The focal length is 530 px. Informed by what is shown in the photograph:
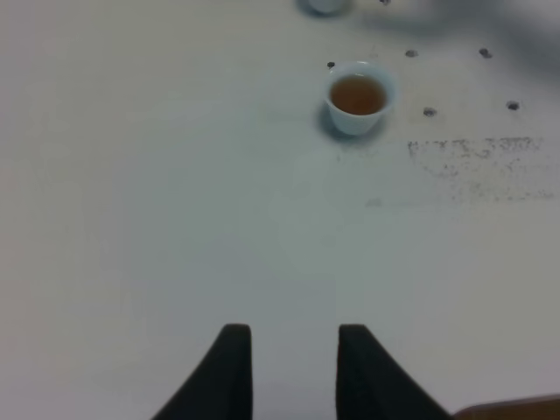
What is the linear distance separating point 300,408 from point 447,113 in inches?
10.47

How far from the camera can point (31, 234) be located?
1.235 feet

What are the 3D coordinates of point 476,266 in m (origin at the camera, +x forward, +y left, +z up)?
(0.369, -0.132, -0.037)

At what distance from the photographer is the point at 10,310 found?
0.347 m

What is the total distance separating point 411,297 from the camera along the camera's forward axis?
0.356 m

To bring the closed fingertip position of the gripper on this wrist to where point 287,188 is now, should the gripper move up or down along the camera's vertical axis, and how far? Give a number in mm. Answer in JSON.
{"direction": "up", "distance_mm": 49}

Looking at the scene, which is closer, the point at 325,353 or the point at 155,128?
the point at 325,353

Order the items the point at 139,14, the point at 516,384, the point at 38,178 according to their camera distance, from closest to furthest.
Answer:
the point at 516,384 → the point at 38,178 → the point at 139,14

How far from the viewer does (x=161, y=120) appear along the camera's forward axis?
1.423 feet

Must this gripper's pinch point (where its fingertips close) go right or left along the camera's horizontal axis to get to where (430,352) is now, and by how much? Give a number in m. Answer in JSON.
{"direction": "right", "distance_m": 0.089}

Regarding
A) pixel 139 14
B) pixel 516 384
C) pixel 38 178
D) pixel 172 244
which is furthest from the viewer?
pixel 139 14

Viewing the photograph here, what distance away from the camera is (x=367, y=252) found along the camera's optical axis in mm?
374

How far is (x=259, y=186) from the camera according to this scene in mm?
401

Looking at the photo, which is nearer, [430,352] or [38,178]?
[430,352]

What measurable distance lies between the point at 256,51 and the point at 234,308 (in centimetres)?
24.4

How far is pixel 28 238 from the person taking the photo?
14.77 inches

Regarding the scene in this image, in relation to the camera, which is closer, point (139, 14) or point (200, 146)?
point (200, 146)

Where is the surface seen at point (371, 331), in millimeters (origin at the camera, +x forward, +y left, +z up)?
(344, -56, -76)

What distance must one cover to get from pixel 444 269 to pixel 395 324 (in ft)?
0.179

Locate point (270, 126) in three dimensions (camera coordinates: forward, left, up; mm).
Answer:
(432, 12, 71)

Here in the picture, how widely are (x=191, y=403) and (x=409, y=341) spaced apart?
0.276m

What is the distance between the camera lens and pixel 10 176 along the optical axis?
0.402 m

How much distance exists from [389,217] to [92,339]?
0.219 metres

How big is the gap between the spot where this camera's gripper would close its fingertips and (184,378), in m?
0.224

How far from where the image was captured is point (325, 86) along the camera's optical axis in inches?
16.12

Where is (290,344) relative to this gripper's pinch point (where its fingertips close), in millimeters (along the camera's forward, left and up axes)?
(214, 0, -53)

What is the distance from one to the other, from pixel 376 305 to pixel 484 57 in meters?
0.264
